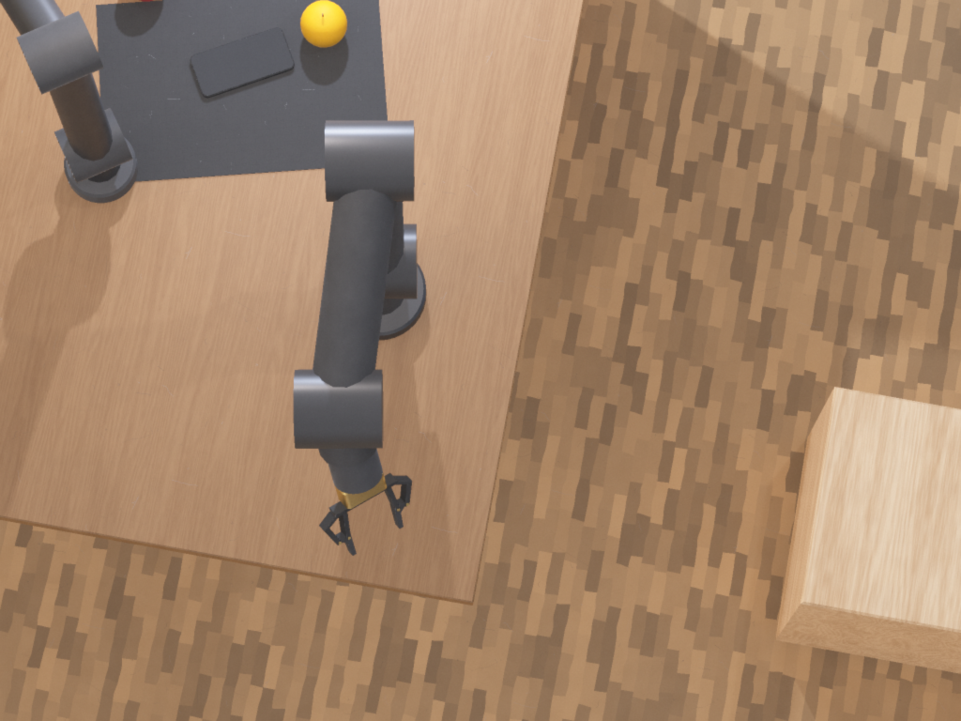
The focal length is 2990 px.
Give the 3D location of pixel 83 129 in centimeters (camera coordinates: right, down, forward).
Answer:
(-55.8, -32.5, 420.3)

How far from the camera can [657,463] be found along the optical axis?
5289 millimetres

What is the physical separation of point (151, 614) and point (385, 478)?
3.905 ft

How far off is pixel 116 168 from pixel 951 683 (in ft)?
5.806

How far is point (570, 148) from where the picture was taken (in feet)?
17.815

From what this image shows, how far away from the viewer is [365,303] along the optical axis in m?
3.965

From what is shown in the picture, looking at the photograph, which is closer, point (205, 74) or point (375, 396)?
point (375, 396)

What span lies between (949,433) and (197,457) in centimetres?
129.2

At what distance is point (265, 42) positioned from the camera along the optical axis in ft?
14.906

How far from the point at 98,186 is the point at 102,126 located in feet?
0.734

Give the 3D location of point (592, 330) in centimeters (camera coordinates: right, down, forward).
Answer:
(20.1, -5.3, 534.7)

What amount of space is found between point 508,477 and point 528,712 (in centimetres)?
41.7

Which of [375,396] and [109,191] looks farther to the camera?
[109,191]

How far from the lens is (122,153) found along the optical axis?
436.5 centimetres

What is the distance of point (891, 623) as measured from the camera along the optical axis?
4864 millimetres

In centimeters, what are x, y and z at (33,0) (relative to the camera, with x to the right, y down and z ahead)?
(-59.7, -48.1, 399.0)

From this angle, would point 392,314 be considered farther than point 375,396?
Yes

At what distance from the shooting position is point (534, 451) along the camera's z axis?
5292 mm

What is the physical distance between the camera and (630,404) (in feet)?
17.437

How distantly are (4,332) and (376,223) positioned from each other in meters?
0.761

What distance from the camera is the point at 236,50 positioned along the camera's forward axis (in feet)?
14.895
